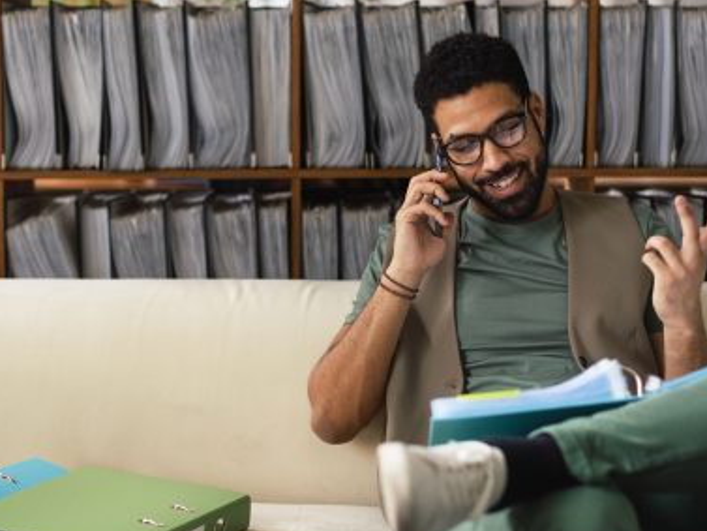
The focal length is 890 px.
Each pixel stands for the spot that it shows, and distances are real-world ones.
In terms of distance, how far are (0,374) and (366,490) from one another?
0.71 metres

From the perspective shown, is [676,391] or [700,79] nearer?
[676,391]

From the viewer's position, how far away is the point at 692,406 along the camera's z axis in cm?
97

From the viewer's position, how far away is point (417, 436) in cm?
145

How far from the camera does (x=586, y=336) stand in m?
1.45

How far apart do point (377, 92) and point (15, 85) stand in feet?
2.66

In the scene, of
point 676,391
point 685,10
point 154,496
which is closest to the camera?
point 676,391

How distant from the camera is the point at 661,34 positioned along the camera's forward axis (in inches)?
76.4

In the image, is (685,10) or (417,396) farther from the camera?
(685,10)

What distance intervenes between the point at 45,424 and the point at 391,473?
1.02 meters

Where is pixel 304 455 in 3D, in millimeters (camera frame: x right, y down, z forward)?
(-87, 342, 1610)

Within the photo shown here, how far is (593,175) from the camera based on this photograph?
6.46 feet

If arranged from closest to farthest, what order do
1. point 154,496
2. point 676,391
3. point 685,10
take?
point 676,391
point 154,496
point 685,10

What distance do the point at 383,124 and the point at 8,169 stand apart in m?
0.85

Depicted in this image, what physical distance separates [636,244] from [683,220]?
0.74 ft

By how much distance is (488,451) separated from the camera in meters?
0.91

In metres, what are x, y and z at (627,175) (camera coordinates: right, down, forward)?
(0.62, -0.20, 1.97)

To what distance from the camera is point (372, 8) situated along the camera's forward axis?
1982 mm

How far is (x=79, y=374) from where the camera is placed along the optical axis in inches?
65.7

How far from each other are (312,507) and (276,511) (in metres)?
0.07

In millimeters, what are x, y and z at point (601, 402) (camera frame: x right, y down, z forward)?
(289, 160, 1022)

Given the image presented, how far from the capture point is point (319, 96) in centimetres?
201

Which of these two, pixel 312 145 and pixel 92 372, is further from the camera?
pixel 312 145
